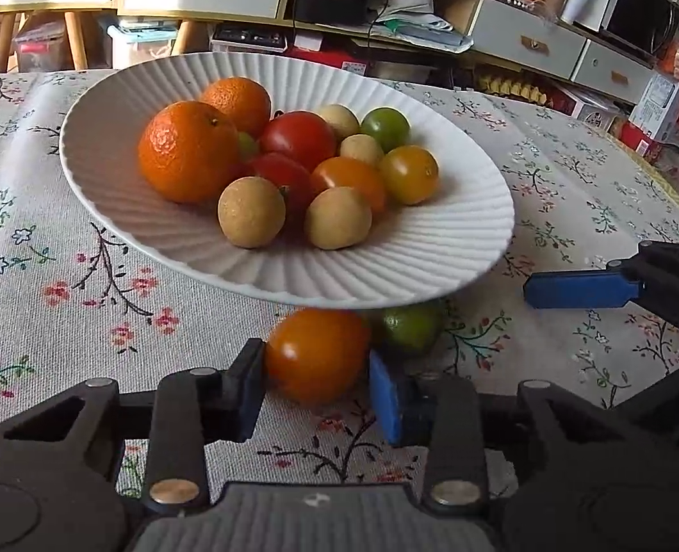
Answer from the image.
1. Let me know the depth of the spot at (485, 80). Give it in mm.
1322
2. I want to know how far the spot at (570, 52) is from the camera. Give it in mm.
1299
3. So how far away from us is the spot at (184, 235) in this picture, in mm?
160
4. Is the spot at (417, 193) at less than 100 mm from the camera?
no
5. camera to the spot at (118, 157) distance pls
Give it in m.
0.181
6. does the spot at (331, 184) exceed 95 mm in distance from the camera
yes
